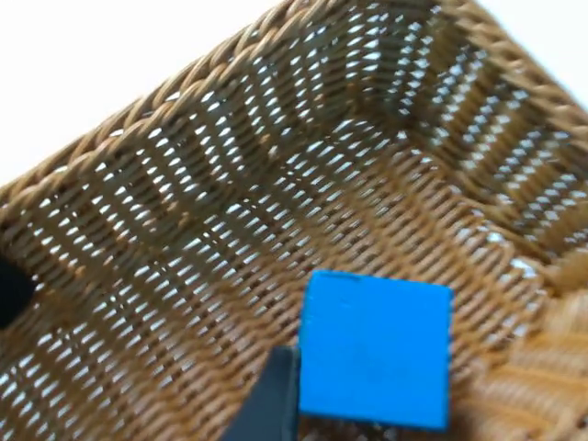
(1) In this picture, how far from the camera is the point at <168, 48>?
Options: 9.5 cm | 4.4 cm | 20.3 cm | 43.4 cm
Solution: 43.4 cm
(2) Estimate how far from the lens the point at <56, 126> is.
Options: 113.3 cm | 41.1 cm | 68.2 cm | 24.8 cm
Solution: 41.1 cm
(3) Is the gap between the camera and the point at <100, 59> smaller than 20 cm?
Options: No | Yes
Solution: No
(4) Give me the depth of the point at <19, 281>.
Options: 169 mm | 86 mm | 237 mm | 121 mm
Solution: 237 mm
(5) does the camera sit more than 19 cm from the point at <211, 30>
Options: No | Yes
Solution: Yes
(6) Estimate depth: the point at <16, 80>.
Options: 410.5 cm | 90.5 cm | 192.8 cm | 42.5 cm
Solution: 42.5 cm
